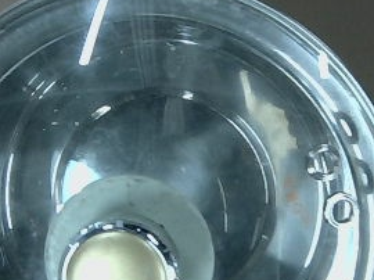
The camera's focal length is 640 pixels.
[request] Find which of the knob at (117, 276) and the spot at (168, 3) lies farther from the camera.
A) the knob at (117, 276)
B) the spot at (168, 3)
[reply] B
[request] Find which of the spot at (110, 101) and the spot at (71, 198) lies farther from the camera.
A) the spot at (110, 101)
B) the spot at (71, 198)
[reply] A
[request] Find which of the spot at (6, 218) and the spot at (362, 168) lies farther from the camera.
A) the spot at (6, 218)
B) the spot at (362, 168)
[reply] A
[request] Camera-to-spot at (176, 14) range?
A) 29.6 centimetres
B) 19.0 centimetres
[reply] A
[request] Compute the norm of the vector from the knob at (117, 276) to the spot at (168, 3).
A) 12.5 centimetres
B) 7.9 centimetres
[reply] A
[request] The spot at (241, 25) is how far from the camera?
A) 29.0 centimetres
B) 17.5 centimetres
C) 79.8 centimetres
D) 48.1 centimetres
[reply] A
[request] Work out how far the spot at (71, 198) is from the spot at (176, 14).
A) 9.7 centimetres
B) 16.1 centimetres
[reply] A
